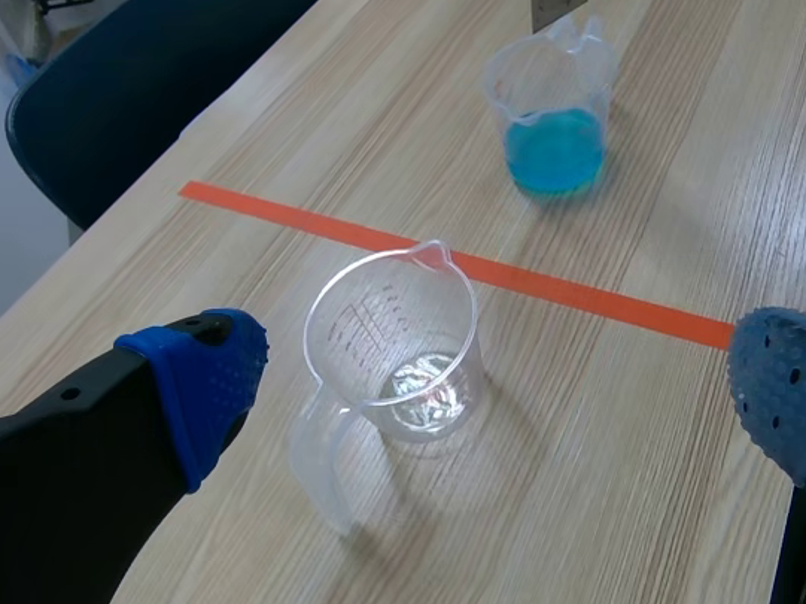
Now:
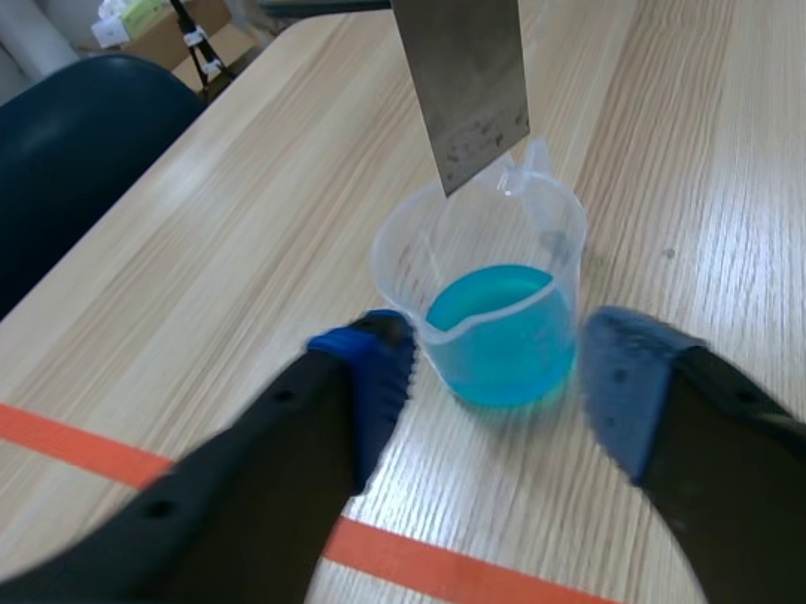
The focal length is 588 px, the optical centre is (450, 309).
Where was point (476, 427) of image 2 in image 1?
[530, 204]
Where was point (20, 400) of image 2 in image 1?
[210, 179]
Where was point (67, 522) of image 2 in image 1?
[256, 247]
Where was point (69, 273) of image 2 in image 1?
[231, 103]
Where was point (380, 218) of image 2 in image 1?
[471, 78]
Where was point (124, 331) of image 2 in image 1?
[280, 142]
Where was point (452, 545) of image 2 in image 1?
[509, 262]
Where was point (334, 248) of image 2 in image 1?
[436, 96]
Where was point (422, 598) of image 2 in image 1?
[489, 287]
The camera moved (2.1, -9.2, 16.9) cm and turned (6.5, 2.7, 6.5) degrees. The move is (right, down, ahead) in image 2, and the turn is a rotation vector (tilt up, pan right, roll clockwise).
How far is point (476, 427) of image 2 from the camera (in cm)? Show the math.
Same point in image 1: (530, 204)
Lens distortion: small
Corrected for the turn = (530, 204) rotated by (-6.5, -2.7, -6.5) degrees = (493, 265)
Shift in y = 265 - 427 = -162 px
Pixels from centre = 265 - 309 = -44 px
Depth = (focal length × move down - pixels from centre × move ahead) / shift = (588 × (-9.2) - (-44) × 16.9) / (-162) = (-5409.6 - (-743.6)) / (-162) = -4666 / (-162) = 28.8 cm
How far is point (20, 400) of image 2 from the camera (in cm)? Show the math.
Same point in image 1: (210, 179)
Lens distortion: small
Corrected for the turn = (210, 179) rotated by (-6.5, -2.7, -6.5) degrees = (172, 275)
Shift in x = 172 - 20 = 152 px
Pixels from centre = 172 - 450 = -278 px
Depth = (focal length × move right - pixels from centre × move ahead) / shift = (588 × 2.1 - (-278) × 16.9) / 152 = (1234.8 - (-4698.2)) / 152 = 5933 / 152 = 39.0 cm
